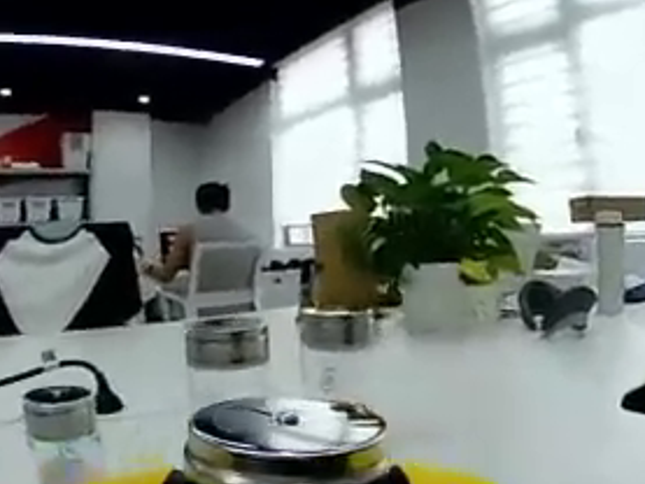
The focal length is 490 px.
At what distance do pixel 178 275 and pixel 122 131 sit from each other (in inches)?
116.11

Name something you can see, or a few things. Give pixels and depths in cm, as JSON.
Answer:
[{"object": "potted plant", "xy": [436, 231], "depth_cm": 91.1}]

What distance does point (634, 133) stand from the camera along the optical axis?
1946mm

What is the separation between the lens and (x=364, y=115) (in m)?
3.524

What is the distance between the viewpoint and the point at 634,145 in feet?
6.403

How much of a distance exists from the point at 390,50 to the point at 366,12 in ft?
1.452

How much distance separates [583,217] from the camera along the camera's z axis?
1.601m

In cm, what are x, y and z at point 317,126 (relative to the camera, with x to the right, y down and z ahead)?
(-3.3, -95.3, 397.3)

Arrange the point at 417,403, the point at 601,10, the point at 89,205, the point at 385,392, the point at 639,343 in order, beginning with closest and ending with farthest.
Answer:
1. the point at 417,403
2. the point at 385,392
3. the point at 639,343
4. the point at 601,10
5. the point at 89,205

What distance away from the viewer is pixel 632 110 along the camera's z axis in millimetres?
1947

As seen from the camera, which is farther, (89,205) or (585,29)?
(89,205)

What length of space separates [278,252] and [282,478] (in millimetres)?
4280

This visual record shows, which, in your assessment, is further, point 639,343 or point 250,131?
point 250,131

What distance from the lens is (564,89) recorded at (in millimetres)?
2244

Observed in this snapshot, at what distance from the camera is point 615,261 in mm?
928

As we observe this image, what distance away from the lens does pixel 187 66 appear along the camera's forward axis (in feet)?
15.997

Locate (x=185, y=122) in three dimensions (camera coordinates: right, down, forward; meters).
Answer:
(-1.595, -1.414, 5.458)

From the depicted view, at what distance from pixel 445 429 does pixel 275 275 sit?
2.993m
